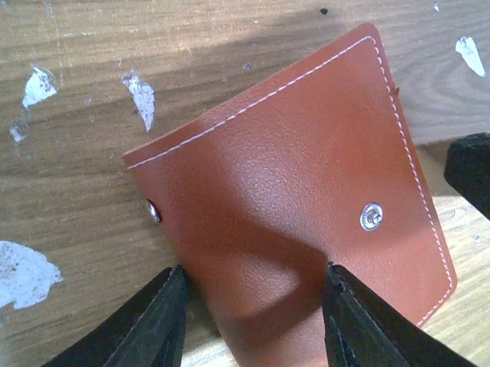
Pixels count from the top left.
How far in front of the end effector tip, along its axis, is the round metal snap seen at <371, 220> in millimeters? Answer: 14
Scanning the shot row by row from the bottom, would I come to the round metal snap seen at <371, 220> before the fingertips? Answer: no
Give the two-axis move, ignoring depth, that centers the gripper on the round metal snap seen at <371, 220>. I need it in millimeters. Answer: 37 to the right / 14 up
